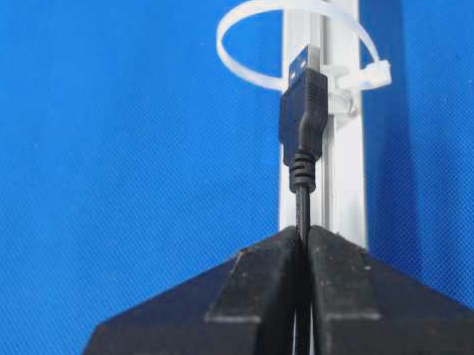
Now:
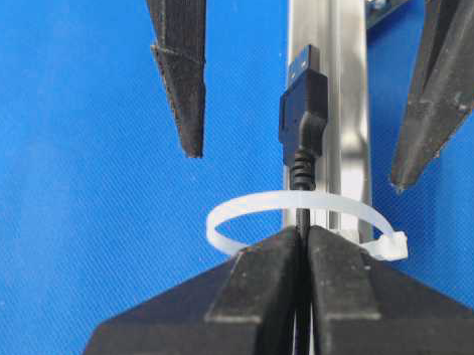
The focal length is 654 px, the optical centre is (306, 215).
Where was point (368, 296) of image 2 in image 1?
on the gripper
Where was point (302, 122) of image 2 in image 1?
moved
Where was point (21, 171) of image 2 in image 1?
[49, 39]
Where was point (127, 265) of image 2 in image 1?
[146, 115]
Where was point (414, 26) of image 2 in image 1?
out of view
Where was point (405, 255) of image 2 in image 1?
[388, 81]
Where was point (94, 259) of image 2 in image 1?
[116, 110]
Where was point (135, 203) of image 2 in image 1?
[151, 64]
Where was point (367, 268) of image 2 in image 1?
on the gripper
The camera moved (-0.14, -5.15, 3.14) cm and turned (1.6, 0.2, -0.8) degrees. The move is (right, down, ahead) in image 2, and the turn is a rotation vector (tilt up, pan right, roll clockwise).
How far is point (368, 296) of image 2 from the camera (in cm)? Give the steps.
In image 1: it moves with the camera, so can't triangulate
Depth by eye ≈ 10.5 cm
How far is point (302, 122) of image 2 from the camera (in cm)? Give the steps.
In image 1: it moved, so can't triangulate
Depth by eye ≈ 15.3 cm
